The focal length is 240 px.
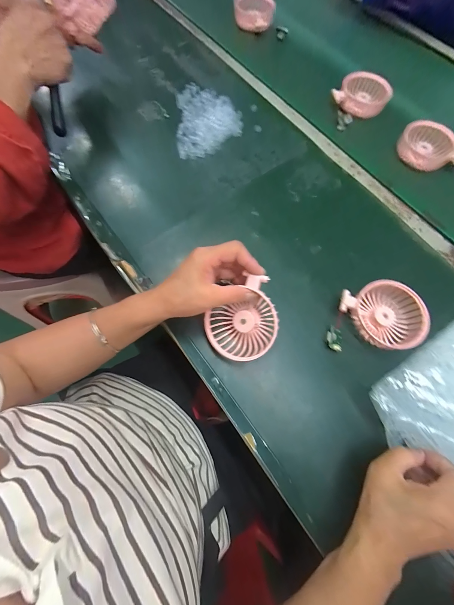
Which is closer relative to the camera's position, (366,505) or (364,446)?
(366,505)

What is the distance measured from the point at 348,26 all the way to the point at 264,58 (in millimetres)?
347

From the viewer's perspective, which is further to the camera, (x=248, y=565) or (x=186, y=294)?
(x=248, y=565)

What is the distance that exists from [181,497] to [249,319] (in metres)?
0.207

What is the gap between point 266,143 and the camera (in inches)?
17.35

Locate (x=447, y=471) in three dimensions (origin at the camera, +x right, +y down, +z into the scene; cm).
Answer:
(21.0, 16.1, 23.1)

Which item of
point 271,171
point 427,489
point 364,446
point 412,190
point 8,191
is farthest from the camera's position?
point 412,190

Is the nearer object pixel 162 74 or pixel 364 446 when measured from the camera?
pixel 364 446

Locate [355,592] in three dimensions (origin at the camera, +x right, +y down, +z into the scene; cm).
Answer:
(11.7, 26.3, 21.9)

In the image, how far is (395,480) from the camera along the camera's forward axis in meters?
0.235

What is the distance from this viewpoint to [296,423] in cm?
30.7

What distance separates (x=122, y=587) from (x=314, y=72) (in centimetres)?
86.0

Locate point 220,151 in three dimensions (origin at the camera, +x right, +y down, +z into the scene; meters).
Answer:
(-0.011, -0.271, 0.433)

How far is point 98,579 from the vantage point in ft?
0.500

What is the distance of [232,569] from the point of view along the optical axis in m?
0.459

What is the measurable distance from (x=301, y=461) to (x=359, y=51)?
107.7 cm

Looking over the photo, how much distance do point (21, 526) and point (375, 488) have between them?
0.287 meters

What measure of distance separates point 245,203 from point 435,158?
0.361 metres

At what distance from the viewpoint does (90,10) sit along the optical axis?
406 mm

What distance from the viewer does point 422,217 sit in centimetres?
40.9

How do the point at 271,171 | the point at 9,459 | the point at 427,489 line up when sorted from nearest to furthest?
the point at 9,459
the point at 427,489
the point at 271,171

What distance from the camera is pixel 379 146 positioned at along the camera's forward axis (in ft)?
1.782

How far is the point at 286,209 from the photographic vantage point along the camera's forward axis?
0.401 metres
